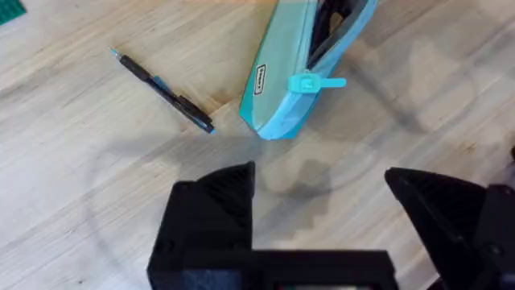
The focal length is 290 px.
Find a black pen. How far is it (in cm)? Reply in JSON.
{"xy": [165, 91], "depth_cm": 33.6}
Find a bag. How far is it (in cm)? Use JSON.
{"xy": [299, 72], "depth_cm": 27.5}
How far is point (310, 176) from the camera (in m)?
0.38
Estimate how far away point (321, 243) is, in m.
0.37
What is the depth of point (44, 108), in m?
0.31
